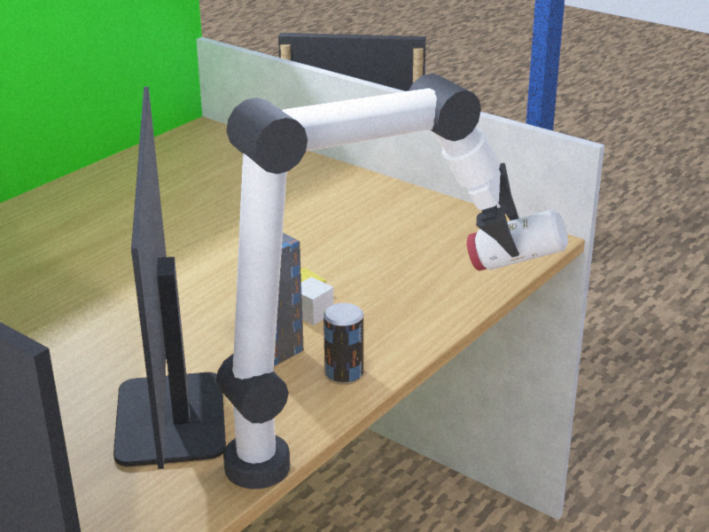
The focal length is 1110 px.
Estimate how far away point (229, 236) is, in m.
2.300
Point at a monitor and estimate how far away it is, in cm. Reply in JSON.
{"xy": [161, 340], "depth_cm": 162.7}
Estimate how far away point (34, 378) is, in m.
1.175
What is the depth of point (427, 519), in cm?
265.6
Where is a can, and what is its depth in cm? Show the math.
Location: (343, 342)
Edges: (343, 303), (344, 383)
Size in pixels = sqrt((344 - 343)^2 + (383 - 303)^2) = 80 px
Physical size ≈ 13.4 cm
Depth = focal length * physical size / size in pixels = 1110 * 13.4 / 80 = 185.9 cm
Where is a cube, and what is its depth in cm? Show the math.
Location: (315, 300)
Edges: (317, 279), (318, 321)
Size in pixels = sqrt((318 - 317)^2 + (321 - 279)^2) = 42 px
Physical size ≈ 7.7 cm
Depth = focal length * physical size / size in pixels = 1110 * 7.7 / 42 = 203.5 cm
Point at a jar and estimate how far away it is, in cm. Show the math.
Location: (525, 238)
Edges: (469, 254), (565, 227)
Size in pixels = sqrt((565 - 469)^2 + (254 - 227)^2) = 100 px
Physical size ≈ 15.5 cm
Depth = focal length * physical size / size in pixels = 1110 * 15.5 / 100 = 172.1 cm
